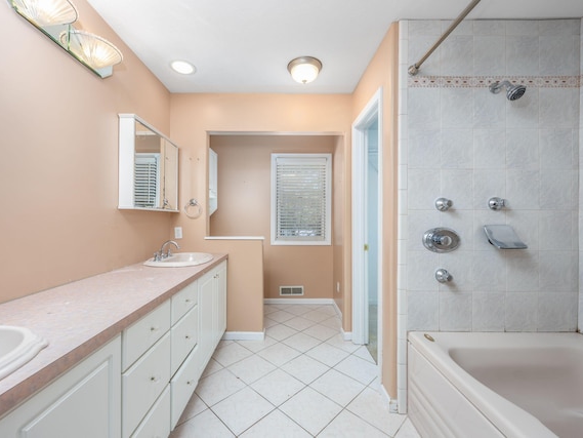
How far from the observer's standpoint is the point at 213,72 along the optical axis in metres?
2.00

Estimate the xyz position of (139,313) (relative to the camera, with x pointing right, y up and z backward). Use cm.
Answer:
(-59, -37, -92)

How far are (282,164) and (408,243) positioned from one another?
227 centimetres

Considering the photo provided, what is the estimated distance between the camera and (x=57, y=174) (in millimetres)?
1165

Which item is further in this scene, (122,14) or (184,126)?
(184,126)

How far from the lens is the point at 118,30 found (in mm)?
1545

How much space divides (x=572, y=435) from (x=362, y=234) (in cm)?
157

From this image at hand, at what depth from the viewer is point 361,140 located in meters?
2.26

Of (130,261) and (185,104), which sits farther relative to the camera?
(185,104)

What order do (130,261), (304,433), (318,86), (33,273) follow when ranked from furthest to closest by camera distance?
1. (318,86)
2. (130,261)
3. (304,433)
4. (33,273)

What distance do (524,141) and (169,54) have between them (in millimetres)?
2474

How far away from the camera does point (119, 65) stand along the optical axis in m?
1.61

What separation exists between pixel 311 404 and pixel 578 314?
5.64 feet

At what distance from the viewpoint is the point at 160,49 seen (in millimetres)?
1735

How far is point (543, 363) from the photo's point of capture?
4.48ft

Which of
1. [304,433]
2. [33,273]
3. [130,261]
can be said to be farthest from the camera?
[130,261]

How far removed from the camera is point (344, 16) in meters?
1.47

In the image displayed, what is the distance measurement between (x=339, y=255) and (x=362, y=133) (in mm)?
1330

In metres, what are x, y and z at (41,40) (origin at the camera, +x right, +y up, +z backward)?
(-1.16, 0.83, -1.08)

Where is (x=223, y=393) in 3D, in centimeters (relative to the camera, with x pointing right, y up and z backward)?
(-46, -118, -162)

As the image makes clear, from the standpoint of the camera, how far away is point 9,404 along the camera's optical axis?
0.47m

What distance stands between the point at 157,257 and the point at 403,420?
198 cm

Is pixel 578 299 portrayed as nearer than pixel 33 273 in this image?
No
